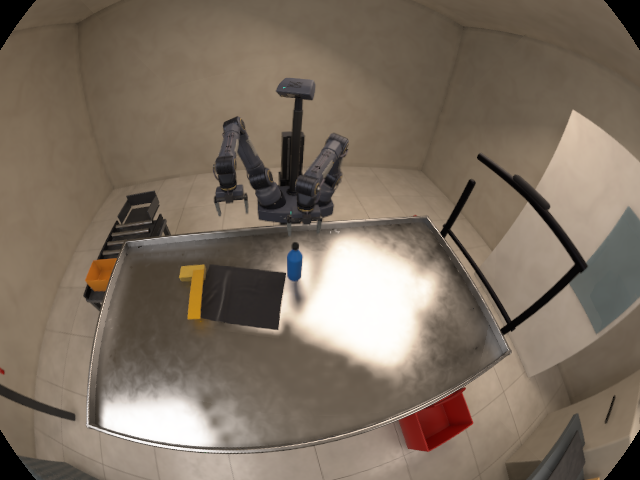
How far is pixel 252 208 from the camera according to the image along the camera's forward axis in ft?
8.838

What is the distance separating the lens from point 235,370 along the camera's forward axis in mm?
710

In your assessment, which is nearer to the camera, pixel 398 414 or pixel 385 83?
pixel 398 414

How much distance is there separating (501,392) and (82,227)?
551.5cm

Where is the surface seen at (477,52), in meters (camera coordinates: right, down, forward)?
(2.453, -2.921, 1.978)

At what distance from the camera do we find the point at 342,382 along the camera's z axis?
2.388 feet

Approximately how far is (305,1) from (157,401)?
3846 millimetres

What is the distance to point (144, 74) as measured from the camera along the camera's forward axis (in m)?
1.770

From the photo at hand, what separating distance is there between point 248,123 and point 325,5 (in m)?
2.048

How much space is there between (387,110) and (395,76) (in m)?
0.603

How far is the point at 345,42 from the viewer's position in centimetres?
220.9

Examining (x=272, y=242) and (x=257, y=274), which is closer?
(x=257, y=274)

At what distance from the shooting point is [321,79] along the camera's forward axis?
2582 millimetres

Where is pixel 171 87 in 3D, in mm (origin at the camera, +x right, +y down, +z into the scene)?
(-2025, -2079, 2077)

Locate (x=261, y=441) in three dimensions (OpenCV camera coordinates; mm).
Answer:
(-202, 695, 533)

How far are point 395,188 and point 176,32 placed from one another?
158.69 inches

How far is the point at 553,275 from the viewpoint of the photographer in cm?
123.8

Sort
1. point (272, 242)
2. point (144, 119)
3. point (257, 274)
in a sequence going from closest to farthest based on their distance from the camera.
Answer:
point (257, 274) → point (272, 242) → point (144, 119)

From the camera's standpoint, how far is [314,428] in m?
0.592

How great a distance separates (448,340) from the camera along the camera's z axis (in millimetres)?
868

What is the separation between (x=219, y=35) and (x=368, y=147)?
2931mm

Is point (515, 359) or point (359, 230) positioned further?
point (515, 359)

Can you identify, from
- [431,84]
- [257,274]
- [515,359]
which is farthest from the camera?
[431,84]
